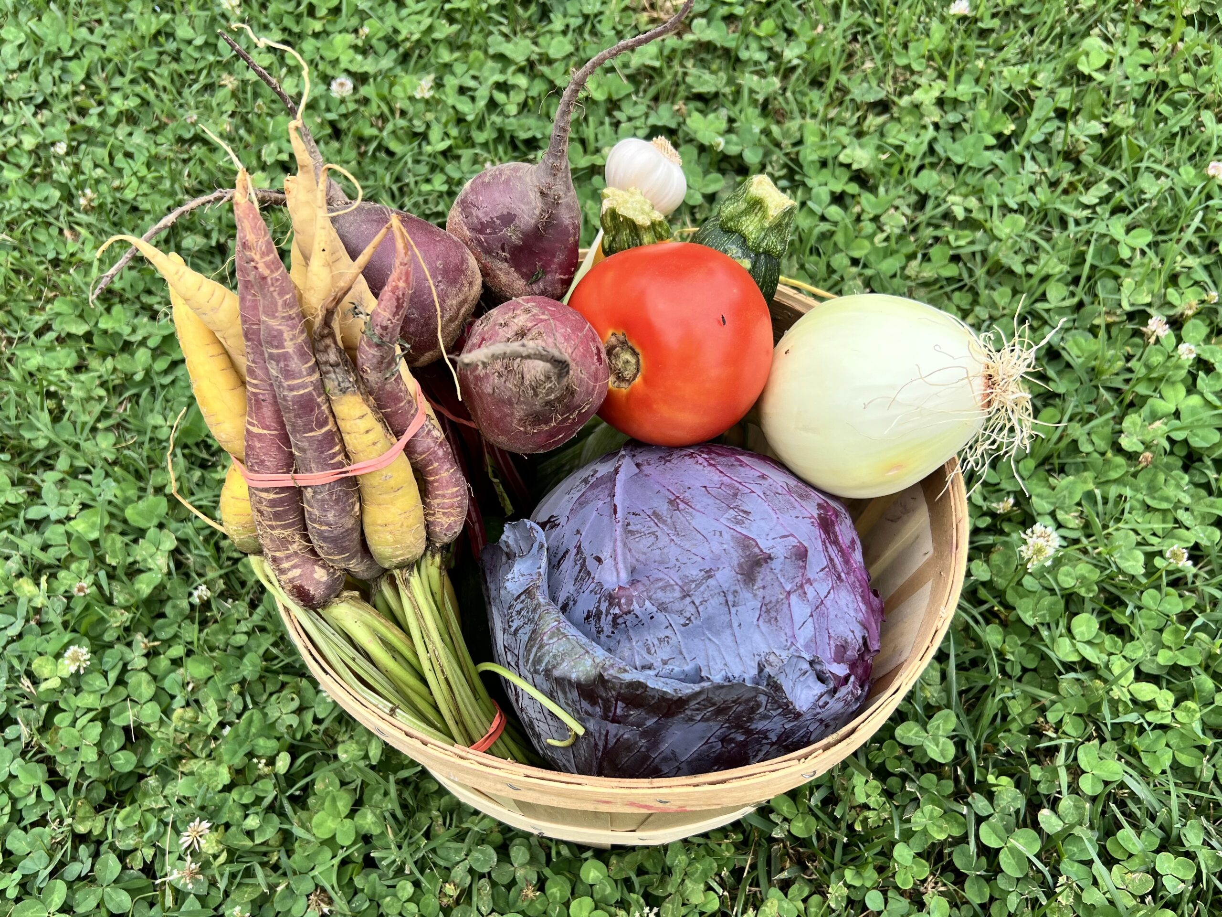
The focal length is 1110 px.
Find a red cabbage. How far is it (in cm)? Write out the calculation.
Pixel: (682, 612)
Edges: (491, 608), (880, 615)
Size in the image = √((880 - 491)² + (615 - 608)²) = 389 px
True size ≈ 15.4 cm
Distance from the camera = focal length × true size / size in the image = 1110 × 15.4 / 389 = 43.9 cm
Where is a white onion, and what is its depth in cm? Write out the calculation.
Pixel: (891, 394)
Edges: (759, 404), (1020, 387)
Size in the image = √((1020 - 759)² + (404 - 387)²) = 262 px
True size ≈ 11.0 cm
Distance from the camera = focal length × true size / size in the image = 1110 × 11.0 / 262 = 46.6 cm
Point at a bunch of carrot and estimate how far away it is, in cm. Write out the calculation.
Pixel: (324, 424)
Edges: (270, 43), (437, 737)
Size in the image = √((437 - 270)² + (737 - 43)²) = 714 px
True size ≈ 27.7 cm
Distance from the camera = focal length × true size / size in the image = 1110 × 27.7 / 714 = 43.1 cm
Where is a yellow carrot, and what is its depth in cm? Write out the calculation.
Pixel: (365, 444)
Edges: (324, 322), (409, 561)
Size in the image = √((409 - 324)² + (561 - 322)²) = 254 px
True size ≈ 9.8 cm
Distance from the camera = focal length × true size / size in the image = 1110 × 9.8 / 254 = 42.8 cm
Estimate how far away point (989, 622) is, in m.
0.581
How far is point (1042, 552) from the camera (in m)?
0.576
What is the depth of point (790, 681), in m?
0.430
